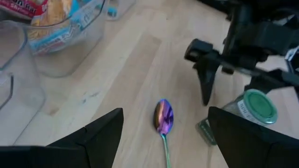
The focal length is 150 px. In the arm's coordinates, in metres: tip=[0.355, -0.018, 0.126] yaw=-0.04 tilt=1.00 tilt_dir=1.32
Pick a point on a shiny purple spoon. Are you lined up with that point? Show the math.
Shiny purple spoon: pixel (163, 116)
Where the gripper would land if it went straight down: (129, 151)
Error right in the image ~ 0.045 m
Error up in the image ~ 0.051 m
Image right, in the arm's axes = (cos(yaw), sin(yaw)) = (cos(-0.04), sin(-0.04)) = (0.999, -0.040)
Image up, in the arm's axes = (-sin(yaw), cos(yaw)) = (0.040, 0.999)
Move = error right * image right + error up * image up = 0.045 * (0.999, -0.040) + 0.051 * (0.040, 0.999) = (0.047, 0.049) m
New position = tip + move = (0.355, -0.018) + (0.047, 0.049) = (0.402, 0.031) m
Length of the move = sqrt(0.047**2 + 0.049**2) = 0.068 m
Lined up (within 0.02 m)? 0.068 >= 0.02, so no
